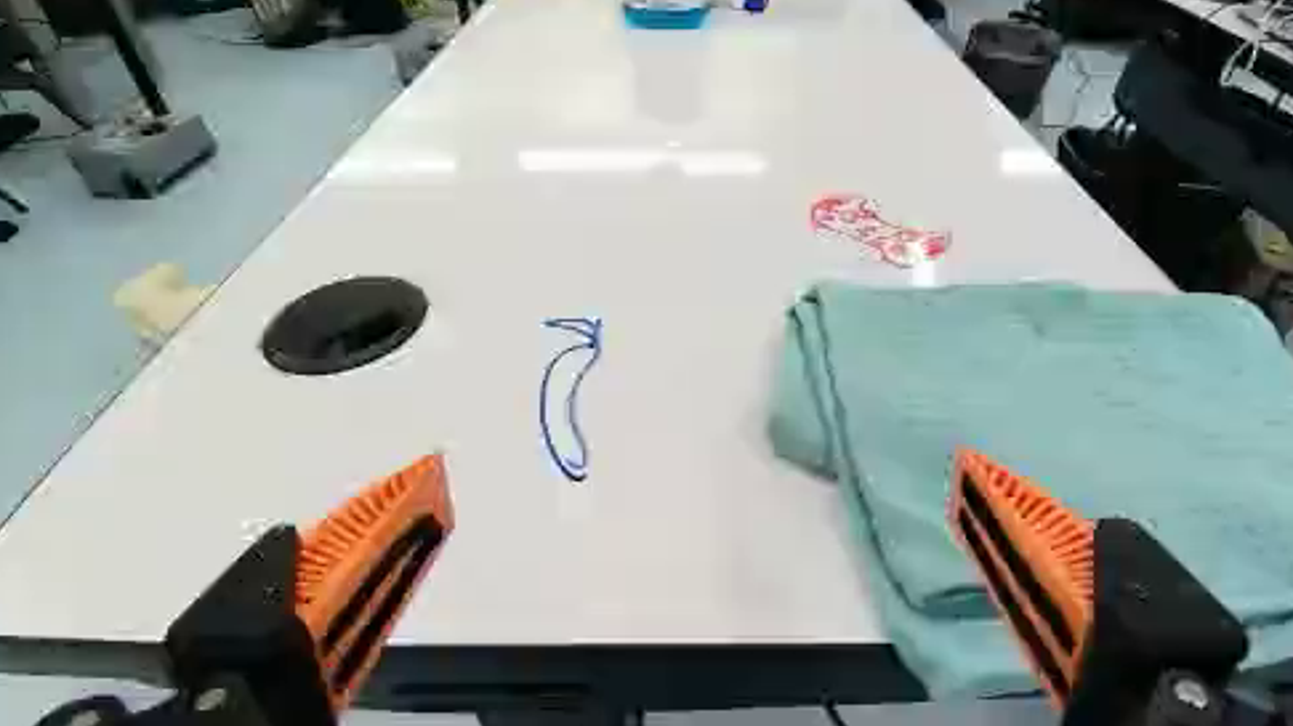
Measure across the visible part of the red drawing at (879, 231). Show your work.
Physical span: about 9.8 cm
Edge pixels: (814, 202), (938, 257)
Span in pixels = sqrt((938 - 814)^2 + (257 - 202)^2) = 136 px
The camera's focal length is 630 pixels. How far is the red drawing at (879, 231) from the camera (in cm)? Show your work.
Distance = focal length * physical span / span in pixels = 630 * 9.8 / 136 = 45.4 cm
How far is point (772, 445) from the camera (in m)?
0.298
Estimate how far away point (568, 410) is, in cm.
31.5
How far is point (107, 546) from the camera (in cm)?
25.7
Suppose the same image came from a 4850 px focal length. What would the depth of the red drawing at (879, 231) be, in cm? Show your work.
Distance = focal length * physical span / span in pixels = 4850 * 9.8 / 136 = 349.5 cm
